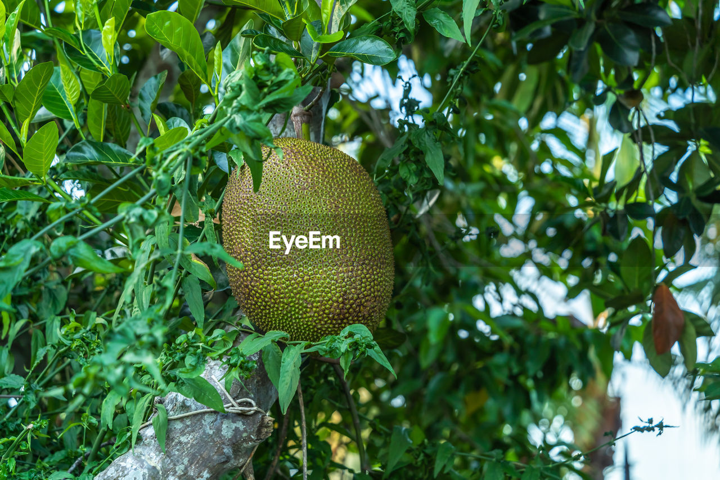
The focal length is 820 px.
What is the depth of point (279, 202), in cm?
129.9
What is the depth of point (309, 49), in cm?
129.9
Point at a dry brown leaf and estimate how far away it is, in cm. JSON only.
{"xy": [665, 319], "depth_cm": 173.6}
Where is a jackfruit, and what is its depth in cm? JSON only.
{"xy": [300, 270], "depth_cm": 127.9}
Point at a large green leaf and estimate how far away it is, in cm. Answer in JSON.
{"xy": [99, 154], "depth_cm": 133.7}
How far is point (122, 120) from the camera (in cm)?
152.1
